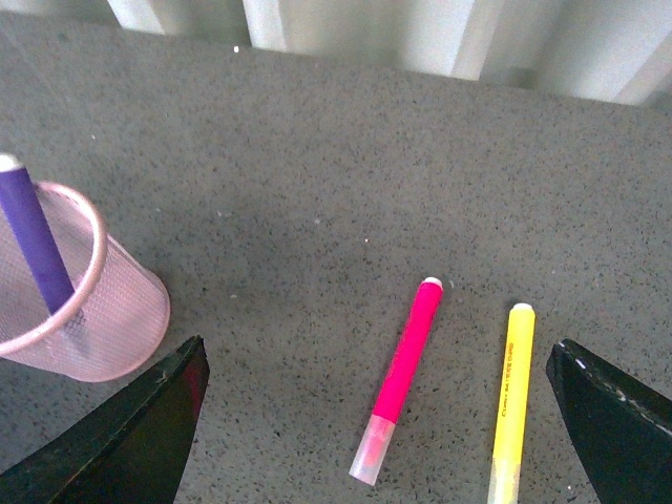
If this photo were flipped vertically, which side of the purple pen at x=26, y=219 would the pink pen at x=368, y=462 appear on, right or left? right
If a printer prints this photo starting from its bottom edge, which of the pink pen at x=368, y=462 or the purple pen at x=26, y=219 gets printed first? the pink pen
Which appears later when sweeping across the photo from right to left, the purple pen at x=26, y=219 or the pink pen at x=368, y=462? the purple pen
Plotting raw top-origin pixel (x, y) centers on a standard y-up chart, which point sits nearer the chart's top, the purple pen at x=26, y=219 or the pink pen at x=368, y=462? the pink pen
